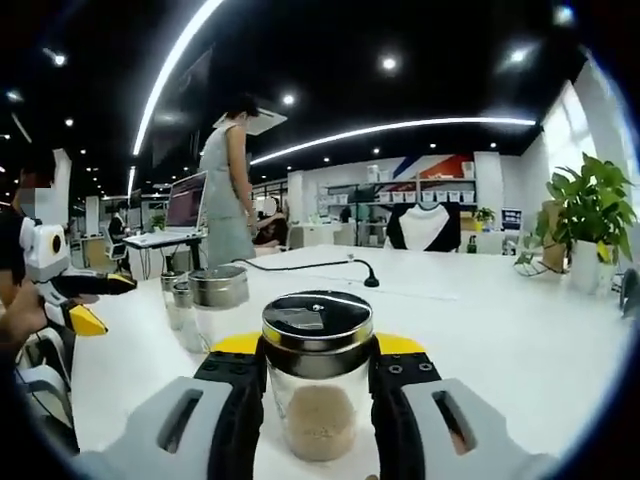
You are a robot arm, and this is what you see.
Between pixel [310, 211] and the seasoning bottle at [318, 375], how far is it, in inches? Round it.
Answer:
233 in
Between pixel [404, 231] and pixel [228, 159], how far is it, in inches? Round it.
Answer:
44 in
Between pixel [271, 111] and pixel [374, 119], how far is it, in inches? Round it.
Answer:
82 in
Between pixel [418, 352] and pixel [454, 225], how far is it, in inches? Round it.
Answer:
41 in
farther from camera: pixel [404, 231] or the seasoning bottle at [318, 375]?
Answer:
pixel [404, 231]
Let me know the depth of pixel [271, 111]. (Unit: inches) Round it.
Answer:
108 in
